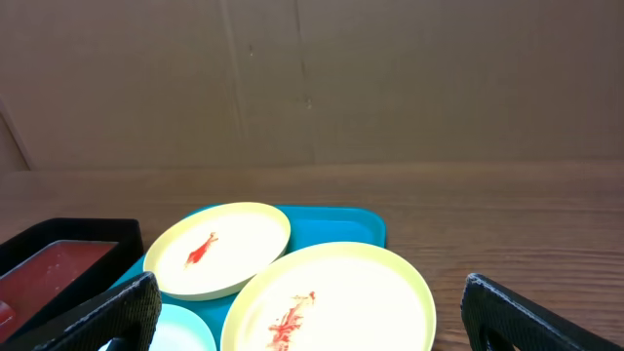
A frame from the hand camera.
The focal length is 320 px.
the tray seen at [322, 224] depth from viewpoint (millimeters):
438
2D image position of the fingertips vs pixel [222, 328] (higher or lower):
higher
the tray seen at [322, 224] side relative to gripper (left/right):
right
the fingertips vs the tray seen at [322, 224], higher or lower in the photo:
lower
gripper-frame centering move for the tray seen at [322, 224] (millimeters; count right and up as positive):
(16, -174)
